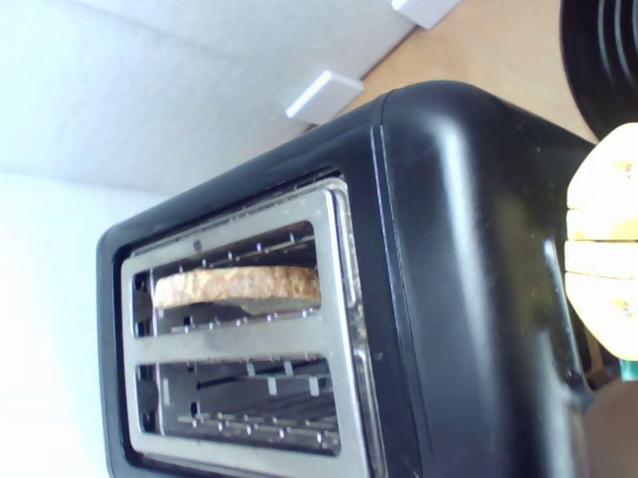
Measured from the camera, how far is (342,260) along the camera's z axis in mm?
238

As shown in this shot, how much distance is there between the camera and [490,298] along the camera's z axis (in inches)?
7.44

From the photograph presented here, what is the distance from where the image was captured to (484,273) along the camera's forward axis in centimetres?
19.1

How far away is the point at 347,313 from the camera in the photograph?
232mm
